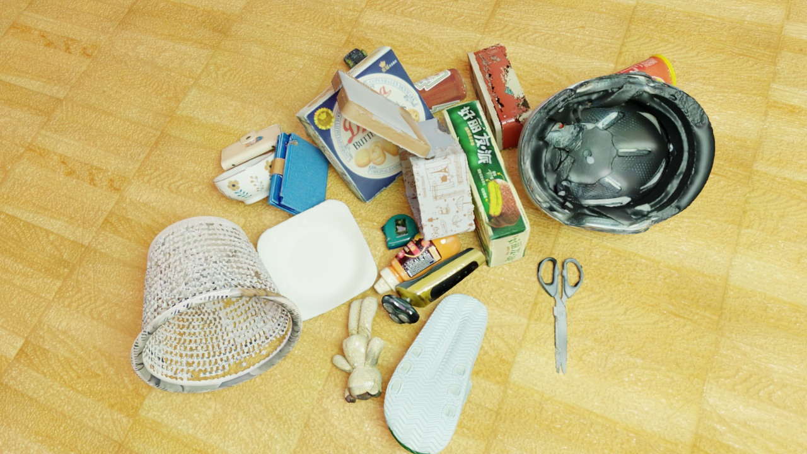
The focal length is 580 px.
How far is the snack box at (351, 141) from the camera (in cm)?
94.3
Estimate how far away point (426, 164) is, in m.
0.778
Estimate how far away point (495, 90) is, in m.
0.939
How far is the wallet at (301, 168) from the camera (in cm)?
96.2
